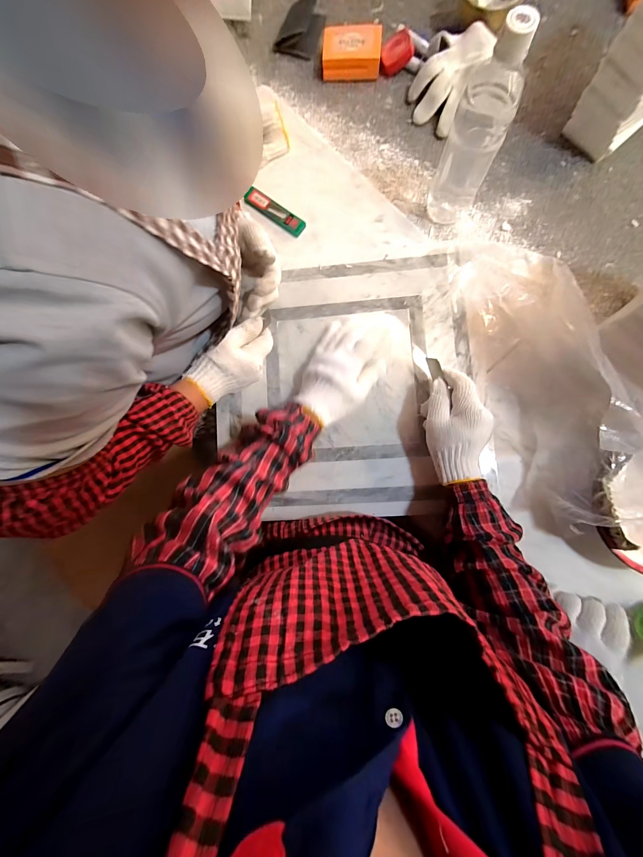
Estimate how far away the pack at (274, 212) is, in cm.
48.3
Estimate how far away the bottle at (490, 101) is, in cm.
37.6
